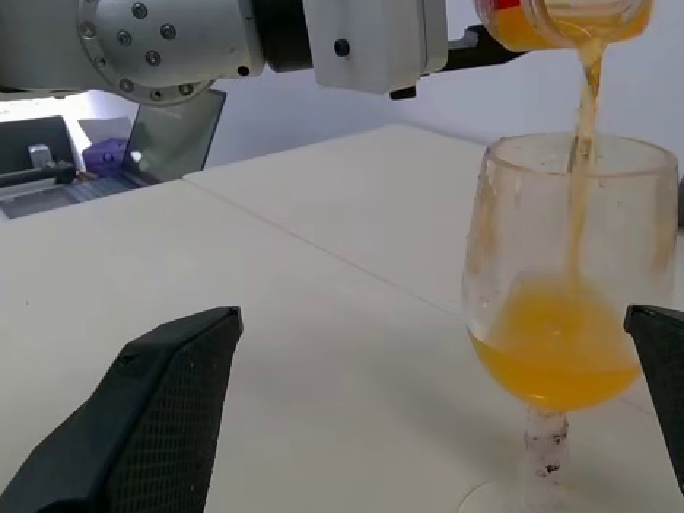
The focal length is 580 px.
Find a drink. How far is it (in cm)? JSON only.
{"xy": [556, 347], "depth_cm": 17.6}
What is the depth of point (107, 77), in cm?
22.1
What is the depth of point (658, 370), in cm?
9.5
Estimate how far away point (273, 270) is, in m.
0.499
